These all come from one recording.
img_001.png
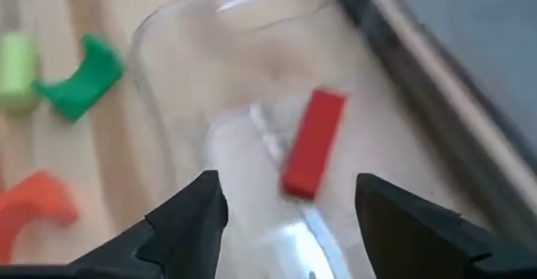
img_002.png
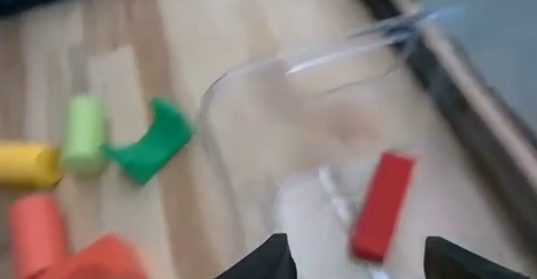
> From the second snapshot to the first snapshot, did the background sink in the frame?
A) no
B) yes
A
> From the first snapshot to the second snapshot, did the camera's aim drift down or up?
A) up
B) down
A
